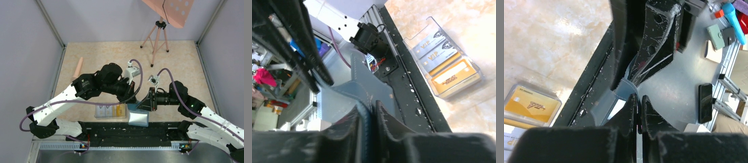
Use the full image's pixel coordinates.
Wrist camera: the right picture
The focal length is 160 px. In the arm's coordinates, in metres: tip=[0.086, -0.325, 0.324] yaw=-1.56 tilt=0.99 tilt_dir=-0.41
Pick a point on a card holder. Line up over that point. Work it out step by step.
Card holder: pixel (607, 104)
Going straight down, the gripper lands at: (576, 86)
Error right in the picture ≈ -0.017 m (measured in the arm's xy plane; from this camera angle, the point appears right of the landing spot)
Error up in the picture ≈ -0.008 m
Picture right, in the arm's axes = (cos(yaw), sin(yaw)) = (cos(-1.56), sin(-1.56)) = (0.011, -1.000)
Picture up, in the arm's axes = (-sin(yaw), cos(yaw)) = (1.000, 0.011)
Move = error right × picture right + error up × picture up = -0.017 × (0.011, -1.000) + (-0.008) × (1.000, 0.011) = (-0.008, 0.017) m
Goal = tip + move = (0.086, -0.325) + (-0.008, 0.017) = (0.078, -0.308) m
Distance to move = √((-0.008)² + 0.017²) = 0.019 m
Already lined up (within 0.02 m)? 0.019 < 0.02, so yes
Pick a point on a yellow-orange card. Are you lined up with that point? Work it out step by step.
Yellow-orange card: pixel (532, 104)
Going straight down, the gripper lands at: (576, 86)
Error right in the picture ≈ -0.095 m
Error up in the picture ≈ -0.036 m
Picture right, in the arm's axes = (cos(yaw), sin(yaw)) = (cos(-1.56), sin(-1.56)) = (0.011, -1.000)
Picture up, in the arm's axes = (-sin(yaw), cos(yaw)) = (1.000, 0.011)
Move = error right × picture right + error up × picture up = -0.095 × (0.011, -1.000) + (-0.036) × (1.000, 0.011) = (-0.037, 0.095) m
Goal = tip + move = (0.086, -0.325) + (-0.037, 0.095) = (0.049, -0.230) m
Distance to move = √((-0.037)² + 0.095²) = 0.102 m
Lined up (within 0.02 m)? 0.102 ≥ 0.02, so no
